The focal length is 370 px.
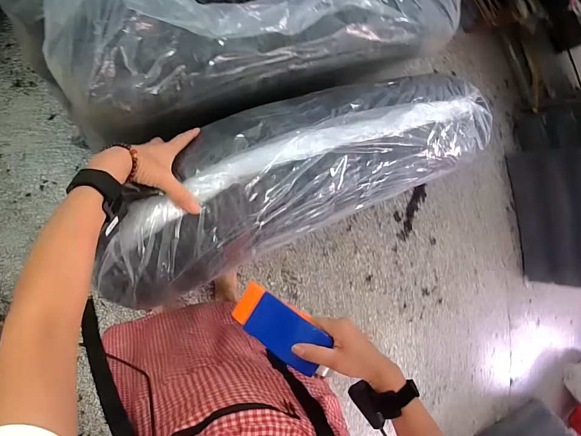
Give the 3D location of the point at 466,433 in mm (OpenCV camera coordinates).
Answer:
(1309, 1342, 2043)

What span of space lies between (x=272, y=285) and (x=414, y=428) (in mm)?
1045

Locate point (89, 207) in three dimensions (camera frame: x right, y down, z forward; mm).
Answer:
(-186, -15, 314)

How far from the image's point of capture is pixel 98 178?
0.337 m

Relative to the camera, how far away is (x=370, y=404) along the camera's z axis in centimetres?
44.0

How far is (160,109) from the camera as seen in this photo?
1.577 feet

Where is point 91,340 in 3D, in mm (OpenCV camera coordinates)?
(-317, 193, 514)

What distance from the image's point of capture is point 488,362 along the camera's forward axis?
2.039 meters

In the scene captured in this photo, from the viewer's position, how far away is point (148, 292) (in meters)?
0.455

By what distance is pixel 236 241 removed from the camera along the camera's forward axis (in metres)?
0.504

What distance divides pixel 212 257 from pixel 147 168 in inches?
6.18

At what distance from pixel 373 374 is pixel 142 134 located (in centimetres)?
44.6

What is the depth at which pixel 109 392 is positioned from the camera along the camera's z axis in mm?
447

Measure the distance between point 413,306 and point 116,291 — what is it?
1.534 meters

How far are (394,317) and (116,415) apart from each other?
4.719ft

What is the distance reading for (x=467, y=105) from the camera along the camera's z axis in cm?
61.5

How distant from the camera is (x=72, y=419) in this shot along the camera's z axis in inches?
7.35

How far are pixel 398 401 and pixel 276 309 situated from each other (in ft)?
0.649
